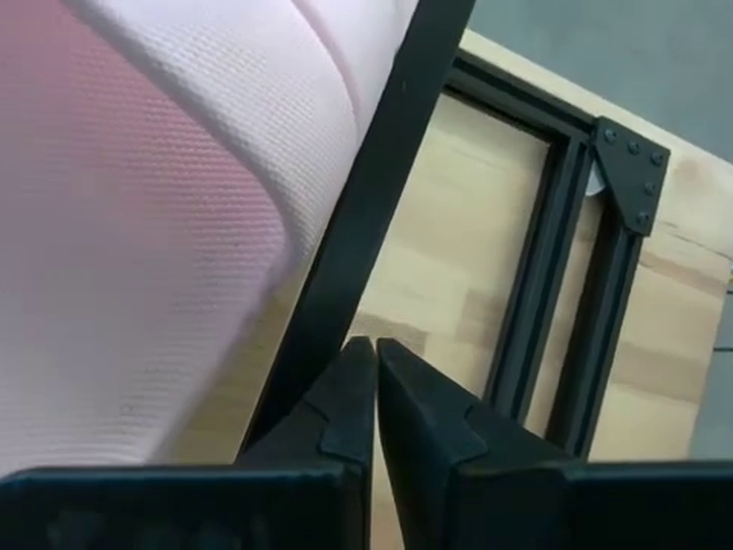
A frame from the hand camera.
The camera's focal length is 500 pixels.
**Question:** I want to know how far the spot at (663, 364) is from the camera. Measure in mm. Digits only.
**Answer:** 373

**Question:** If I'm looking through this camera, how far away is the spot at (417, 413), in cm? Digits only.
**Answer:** 7.5

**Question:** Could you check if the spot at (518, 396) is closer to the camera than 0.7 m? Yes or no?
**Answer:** Yes.

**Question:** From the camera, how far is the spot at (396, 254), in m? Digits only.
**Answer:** 0.295

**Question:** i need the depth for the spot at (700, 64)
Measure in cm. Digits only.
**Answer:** 152.5

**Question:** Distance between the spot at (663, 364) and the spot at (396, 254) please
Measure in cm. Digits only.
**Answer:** 22.7

